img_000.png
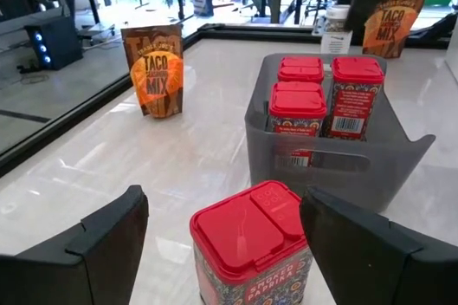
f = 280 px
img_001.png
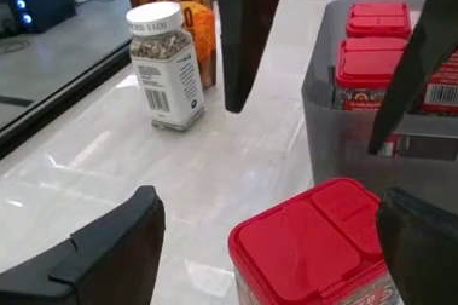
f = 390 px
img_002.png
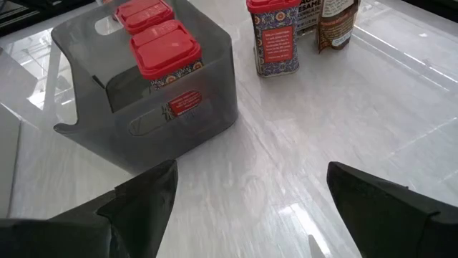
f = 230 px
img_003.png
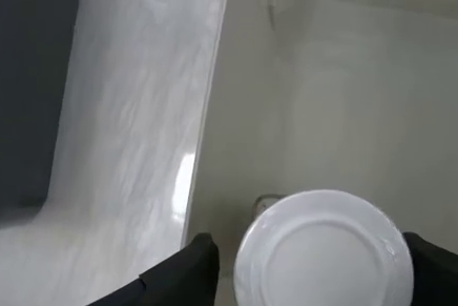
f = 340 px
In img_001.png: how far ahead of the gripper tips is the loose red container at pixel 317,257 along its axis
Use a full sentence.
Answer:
Measured along the approach axis, the fingertips are short of the loose red container at pixel 317,257 by 19 millimeters.
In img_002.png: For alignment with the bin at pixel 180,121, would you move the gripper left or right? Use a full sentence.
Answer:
Relative to my fingers, the bin at pixel 180,121 is on my left.
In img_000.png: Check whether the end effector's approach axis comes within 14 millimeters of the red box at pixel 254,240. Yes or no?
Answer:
no
